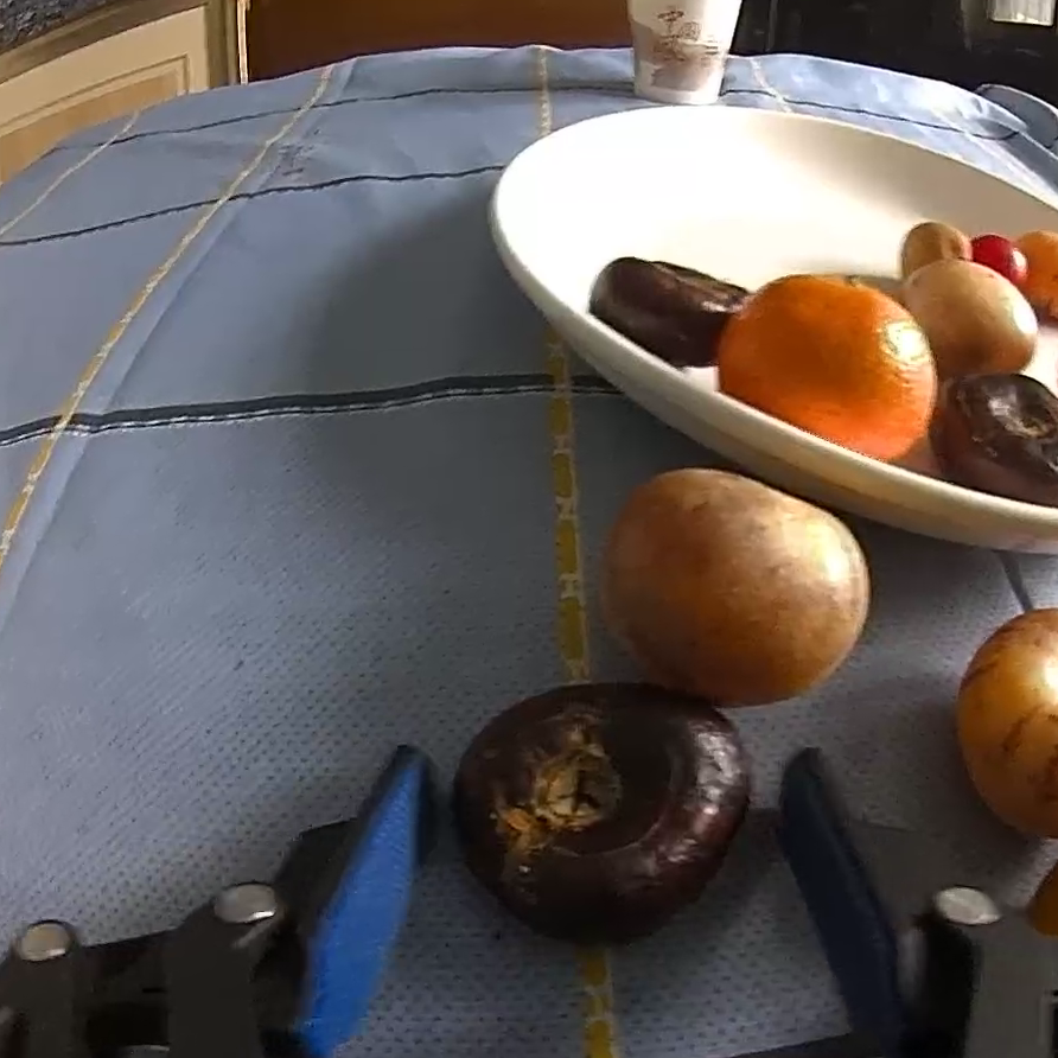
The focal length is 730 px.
What's the actual width across the tan round fruit at (737, 591)?
roughly 4.3 cm

The dark purple-brown fruit at (599, 805) less wide than 6 cm?
yes

Distance, the paper cup at (684, 18) to the blue cloth at (190, 452)?
roughly 36.8 cm

